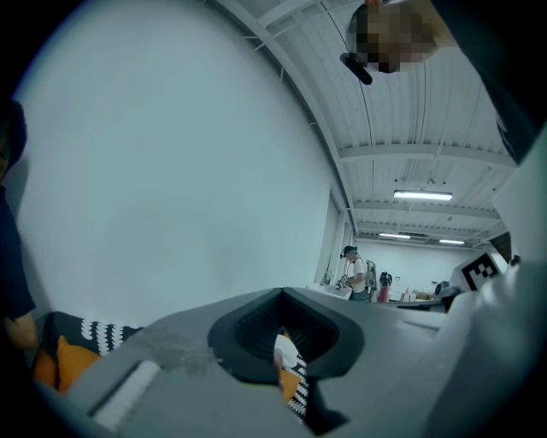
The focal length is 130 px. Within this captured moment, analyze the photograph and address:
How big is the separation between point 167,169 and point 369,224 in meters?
5.052

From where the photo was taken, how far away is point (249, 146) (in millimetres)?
718

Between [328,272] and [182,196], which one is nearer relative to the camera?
[182,196]

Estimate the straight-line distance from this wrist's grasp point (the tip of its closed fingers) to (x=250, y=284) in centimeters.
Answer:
77.4

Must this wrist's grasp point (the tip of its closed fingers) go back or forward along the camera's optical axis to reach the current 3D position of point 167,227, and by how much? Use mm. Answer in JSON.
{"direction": "forward", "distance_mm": 318}

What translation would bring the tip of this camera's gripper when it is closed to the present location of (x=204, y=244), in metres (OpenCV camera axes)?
(-0.349, 0.046, 0.445)

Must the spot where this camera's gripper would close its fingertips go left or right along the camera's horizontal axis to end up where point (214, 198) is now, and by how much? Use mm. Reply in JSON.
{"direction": "left", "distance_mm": 310}

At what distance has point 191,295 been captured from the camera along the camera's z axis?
0.492 m

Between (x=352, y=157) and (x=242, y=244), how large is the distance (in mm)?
1890

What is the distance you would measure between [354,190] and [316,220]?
1.793 metres

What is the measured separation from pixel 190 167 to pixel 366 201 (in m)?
3.588

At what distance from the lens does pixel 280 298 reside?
9.8 cm

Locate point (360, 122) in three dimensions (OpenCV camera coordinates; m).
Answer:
(1.039, -1.267, 1.226)

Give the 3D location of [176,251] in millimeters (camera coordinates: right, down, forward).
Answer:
(-424, 121, 456)

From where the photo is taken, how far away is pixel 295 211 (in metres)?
1.156

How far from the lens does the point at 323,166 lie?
1697mm

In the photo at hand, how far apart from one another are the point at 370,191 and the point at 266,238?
2764 mm

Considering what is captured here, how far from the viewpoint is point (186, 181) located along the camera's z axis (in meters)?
0.474

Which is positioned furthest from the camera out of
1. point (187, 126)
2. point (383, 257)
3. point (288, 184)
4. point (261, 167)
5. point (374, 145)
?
point (383, 257)

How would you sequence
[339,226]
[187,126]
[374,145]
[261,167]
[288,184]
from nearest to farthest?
[187,126]
[261,167]
[288,184]
[374,145]
[339,226]

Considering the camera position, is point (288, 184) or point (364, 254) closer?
point (288, 184)

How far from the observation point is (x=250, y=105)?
681 mm

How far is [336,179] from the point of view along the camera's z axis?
226.6cm

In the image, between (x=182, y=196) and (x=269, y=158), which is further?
(x=269, y=158)

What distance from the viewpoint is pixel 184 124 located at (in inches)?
16.49

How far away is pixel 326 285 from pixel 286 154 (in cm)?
185.2

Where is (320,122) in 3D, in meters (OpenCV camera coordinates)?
(0.498, -1.183, 1.262)
